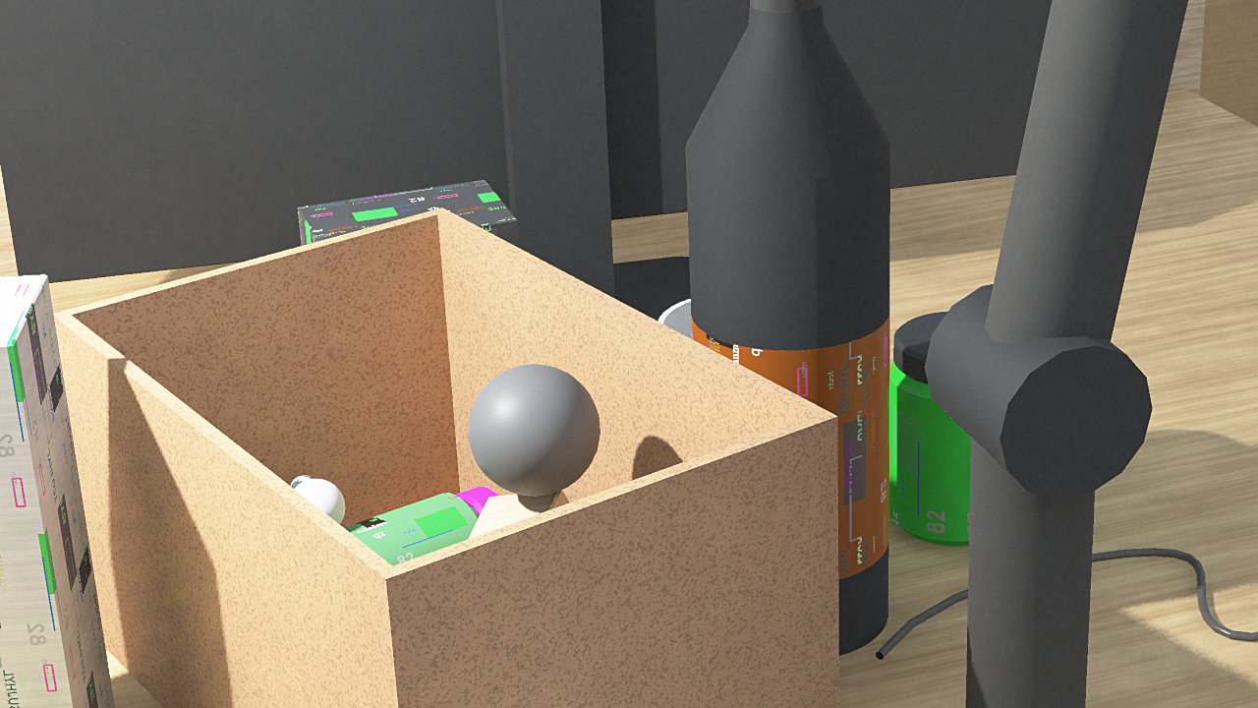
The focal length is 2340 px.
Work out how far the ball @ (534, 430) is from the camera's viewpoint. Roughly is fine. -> 952 mm
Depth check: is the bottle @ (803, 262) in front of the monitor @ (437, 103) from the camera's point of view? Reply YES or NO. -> YES
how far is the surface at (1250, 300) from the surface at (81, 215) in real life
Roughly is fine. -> 692 mm
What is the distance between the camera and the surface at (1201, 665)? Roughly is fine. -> 1044 mm
